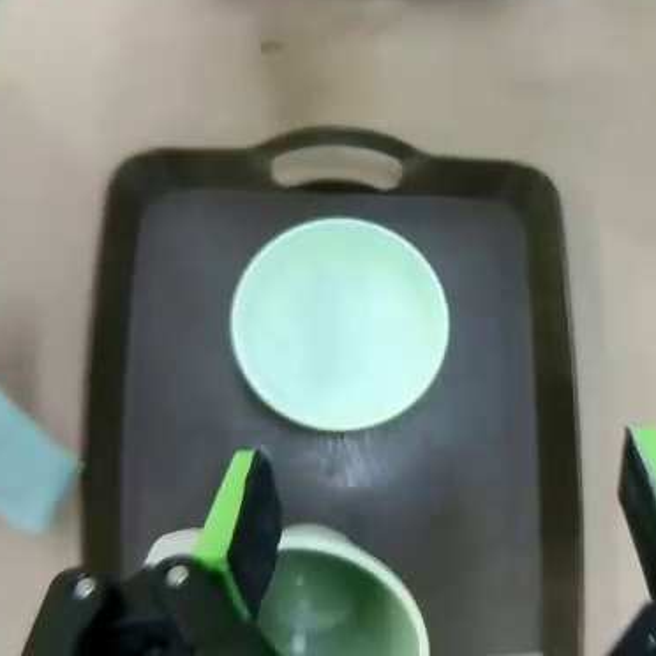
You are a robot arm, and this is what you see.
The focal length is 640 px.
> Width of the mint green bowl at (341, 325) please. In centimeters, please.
Around 11.4 cm
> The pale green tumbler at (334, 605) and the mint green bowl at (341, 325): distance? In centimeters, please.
Around 16.5 cm
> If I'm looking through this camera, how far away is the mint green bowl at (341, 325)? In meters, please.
Around 0.336 m
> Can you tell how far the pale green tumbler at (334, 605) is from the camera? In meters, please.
Around 0.326 m
